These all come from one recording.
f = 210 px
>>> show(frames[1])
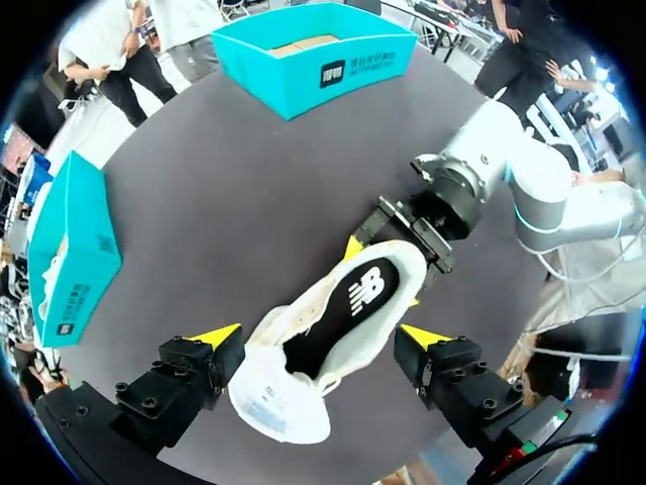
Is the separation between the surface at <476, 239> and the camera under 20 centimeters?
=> no
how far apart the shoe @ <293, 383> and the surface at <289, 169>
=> 29.6 centimeters
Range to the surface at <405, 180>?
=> Estimated at 32.7 centimeters.
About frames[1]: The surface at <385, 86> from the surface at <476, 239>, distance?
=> Estimated: 38.8 centimeters.
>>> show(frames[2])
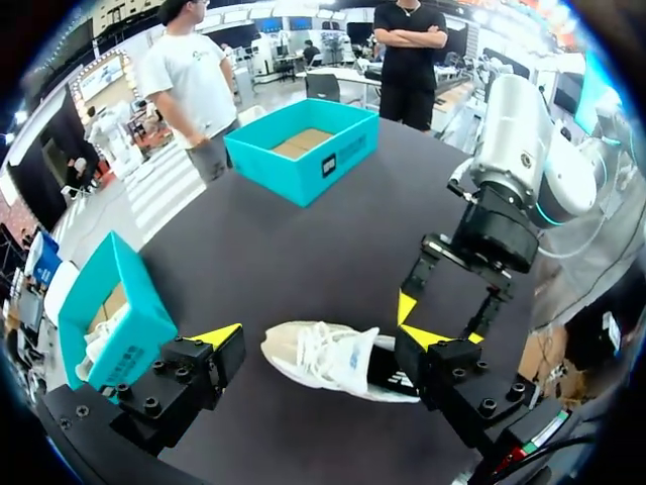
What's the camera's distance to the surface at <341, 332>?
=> I'd estimate 26.5 centimeters.
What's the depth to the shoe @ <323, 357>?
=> 24.9 centimeters from the camera.
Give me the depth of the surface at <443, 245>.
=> That's 20.4 centimeters.
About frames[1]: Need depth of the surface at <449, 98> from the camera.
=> Somewhere near 39.1 centimeters.
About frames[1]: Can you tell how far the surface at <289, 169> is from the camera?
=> Maybe 32.0 centimeters.
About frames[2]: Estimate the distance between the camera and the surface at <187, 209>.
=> Estimated at 55.6 centimeters.
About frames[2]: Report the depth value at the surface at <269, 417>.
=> 26.9 centimeters.
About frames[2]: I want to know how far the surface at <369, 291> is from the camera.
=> About 39.2 centimeters.
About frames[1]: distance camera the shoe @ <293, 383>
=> The shoe @ <293, 383> sits about 18.7 centimeters away.
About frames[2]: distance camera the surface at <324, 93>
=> 163.5 centimeters or so.
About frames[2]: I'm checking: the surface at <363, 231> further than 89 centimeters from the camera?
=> no
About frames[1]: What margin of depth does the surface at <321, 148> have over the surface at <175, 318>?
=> My estimate is 6.5 centimeters.
